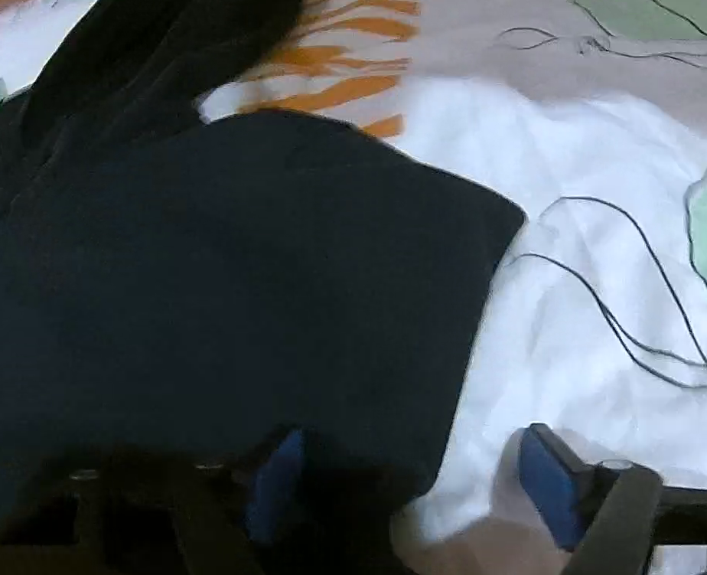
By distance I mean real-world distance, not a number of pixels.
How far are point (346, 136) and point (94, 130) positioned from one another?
0.151m

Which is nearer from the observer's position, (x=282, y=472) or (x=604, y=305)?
(x=282, y=472)

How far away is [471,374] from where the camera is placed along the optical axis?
0.514 ft

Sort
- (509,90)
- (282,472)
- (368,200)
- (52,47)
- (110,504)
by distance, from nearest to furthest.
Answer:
(110,504) → (282,472) → (368,200) → (509,90) → (52,47)

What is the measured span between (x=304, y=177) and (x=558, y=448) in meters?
0.140

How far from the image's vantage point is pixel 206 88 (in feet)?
0.988

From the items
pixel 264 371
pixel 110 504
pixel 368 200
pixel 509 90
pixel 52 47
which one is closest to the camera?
pixel 110 504

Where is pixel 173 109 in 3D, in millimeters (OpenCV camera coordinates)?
(-96, -93, 278)

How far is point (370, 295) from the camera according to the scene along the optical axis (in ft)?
0.560

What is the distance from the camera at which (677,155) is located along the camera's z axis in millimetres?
207

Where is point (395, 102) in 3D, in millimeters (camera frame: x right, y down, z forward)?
(19, -88, 262)

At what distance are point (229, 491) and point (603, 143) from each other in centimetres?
19.9

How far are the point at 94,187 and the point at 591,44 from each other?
0.283m

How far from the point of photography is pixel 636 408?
0.136 m

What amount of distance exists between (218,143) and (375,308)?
0.120 metres

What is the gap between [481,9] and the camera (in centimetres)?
35.1

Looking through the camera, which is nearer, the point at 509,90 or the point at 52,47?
the point at 509,90

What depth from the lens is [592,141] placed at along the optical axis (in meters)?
0.218

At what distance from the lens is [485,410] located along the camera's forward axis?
148 millimetres

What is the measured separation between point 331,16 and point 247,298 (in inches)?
11.09

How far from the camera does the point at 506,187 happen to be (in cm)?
20.7

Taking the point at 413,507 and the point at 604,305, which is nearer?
the point at 413,507

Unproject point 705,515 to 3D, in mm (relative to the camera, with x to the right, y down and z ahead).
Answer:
(55, 36, 72)
